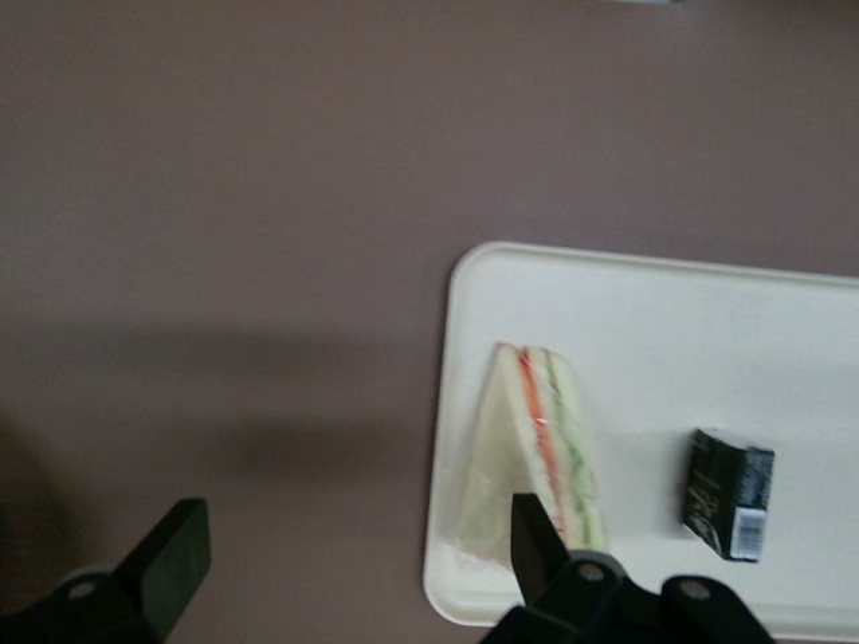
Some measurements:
From where the picture was taken, the sandwich is about 0.297 metres away.
For the dark box, the width is 0.054 metres.
The scene depth at the dark box is 0.323 metres.
